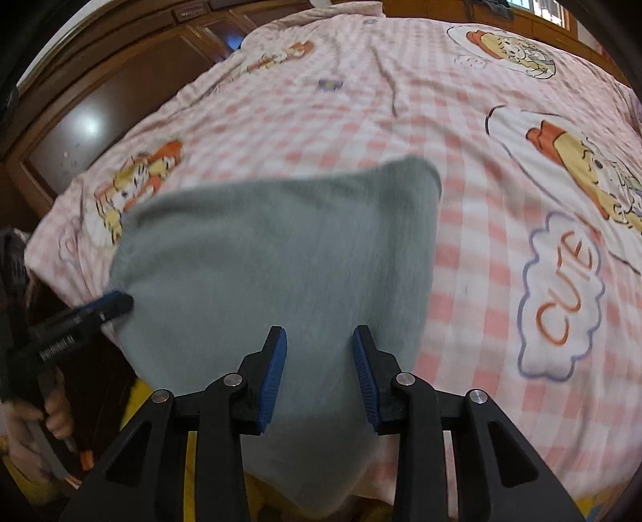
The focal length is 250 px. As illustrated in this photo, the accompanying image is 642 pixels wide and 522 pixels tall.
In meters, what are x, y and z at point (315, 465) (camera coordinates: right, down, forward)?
(-0.003, 0.094, 0.091)

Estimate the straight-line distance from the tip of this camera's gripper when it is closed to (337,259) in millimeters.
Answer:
45

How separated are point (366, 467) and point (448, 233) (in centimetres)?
14.5

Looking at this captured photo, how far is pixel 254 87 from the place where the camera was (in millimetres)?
404

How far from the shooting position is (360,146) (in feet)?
0.681

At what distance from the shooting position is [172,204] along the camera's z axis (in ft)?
0.628

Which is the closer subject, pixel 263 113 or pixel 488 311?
pixel 488 311

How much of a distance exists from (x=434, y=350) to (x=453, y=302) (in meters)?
0.029

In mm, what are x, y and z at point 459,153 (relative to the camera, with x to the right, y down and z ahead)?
(125, -105, 180)

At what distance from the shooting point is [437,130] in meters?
0.204

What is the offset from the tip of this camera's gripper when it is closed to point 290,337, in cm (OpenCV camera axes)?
(-1.8, 0.0, 0.0)

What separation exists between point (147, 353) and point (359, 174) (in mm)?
209

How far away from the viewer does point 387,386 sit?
0.246ft

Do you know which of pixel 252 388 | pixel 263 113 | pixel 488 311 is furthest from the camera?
pixel 263 113

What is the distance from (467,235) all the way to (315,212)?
0.103 m

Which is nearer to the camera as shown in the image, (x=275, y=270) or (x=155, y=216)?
(x=275, y=270)

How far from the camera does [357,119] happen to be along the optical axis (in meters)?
0.250

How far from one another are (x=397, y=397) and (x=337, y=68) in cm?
53.4

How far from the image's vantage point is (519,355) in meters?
0.095

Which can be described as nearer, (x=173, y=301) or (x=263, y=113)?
(x=173, y=301)

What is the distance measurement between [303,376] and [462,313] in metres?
0.092

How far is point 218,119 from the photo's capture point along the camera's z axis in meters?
0.338

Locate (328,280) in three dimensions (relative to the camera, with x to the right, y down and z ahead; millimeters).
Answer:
(4, 6, 139)

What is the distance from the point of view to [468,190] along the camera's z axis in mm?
159

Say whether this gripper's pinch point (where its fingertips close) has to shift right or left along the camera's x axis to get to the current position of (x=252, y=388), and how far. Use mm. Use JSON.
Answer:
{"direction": "left", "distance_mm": 24}

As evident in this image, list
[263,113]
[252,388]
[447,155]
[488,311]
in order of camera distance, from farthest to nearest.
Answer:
[263,113] > [447,155] > [488,311] > [252,388]

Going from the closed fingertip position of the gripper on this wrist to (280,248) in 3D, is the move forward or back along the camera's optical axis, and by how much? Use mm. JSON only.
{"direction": "forward", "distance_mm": 25}
